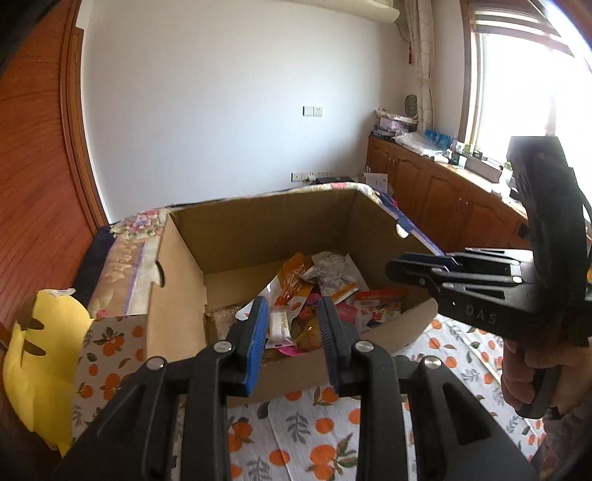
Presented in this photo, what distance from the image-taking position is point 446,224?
1.298 meters

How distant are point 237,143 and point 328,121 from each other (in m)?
0.798

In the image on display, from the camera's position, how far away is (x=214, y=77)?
1.270 meters

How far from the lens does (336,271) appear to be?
350 mm

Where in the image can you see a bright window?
[518, 85]

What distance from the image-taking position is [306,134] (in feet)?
5.811

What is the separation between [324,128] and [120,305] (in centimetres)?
190.1

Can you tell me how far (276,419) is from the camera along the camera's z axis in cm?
19.0

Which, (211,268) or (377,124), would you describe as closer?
(211,268)

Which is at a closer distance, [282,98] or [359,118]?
[282,98]

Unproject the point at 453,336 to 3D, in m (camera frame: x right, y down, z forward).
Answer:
(0.245, 0.139, 0.265)

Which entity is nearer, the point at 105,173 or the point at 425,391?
the point at 425,391

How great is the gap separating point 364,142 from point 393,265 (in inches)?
83.89

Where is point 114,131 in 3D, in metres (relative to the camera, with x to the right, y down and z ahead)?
(-1.425, -0.902, 1.199)

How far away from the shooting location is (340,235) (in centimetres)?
40.5

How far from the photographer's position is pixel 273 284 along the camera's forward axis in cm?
31.4

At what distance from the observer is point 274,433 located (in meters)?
0.176

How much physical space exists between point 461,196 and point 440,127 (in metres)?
0.802
